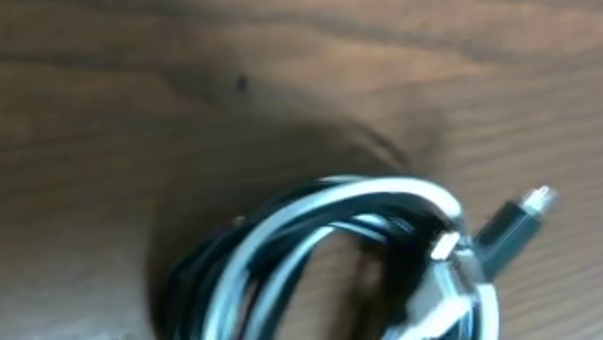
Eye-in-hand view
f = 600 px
From this vantage point, how far off is the spot at pixel (150, 317)? Round it.
About 14cm.
Give me the depth of the spot at pixel (39, 223). Round it.
About 13cm.
need distance the spot at pixel (150, 317) to the spot at pixel (11, 218)
Round it.
About 4cm.
The spot at pixel (55, 324) vs the spot at pixel (234, 116), which is nearer the lens?
The spot at pixel (55, 324).
How far into the scene is the spot at pixel (52, 286), counting from the camera? Round it.
About 13cm.
